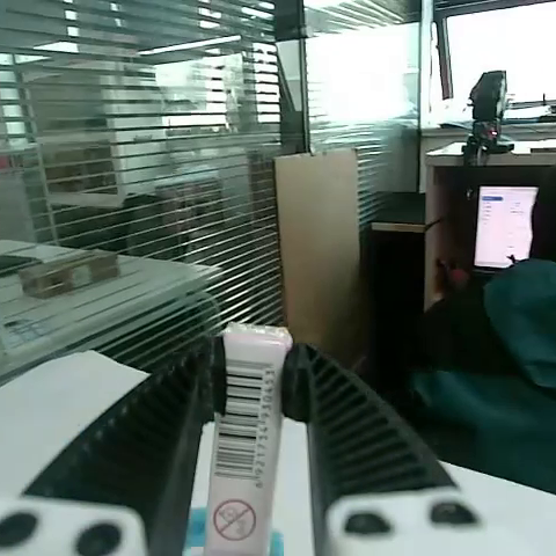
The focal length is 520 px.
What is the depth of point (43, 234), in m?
0.735
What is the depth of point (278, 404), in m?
0.134
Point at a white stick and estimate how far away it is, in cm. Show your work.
Pixel: (243, 445)
Endpoints: (213, 439), (279, 445)
Size in pixels = √((279 − 213)² + (445 − 439)²) = 66 px
Real size ≈ 1.7 cm
Distance = focal length × real size ÷ size in pixels = 520 × 1.7 ÷ 66 = 13.4 cm
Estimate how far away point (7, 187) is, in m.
0.686
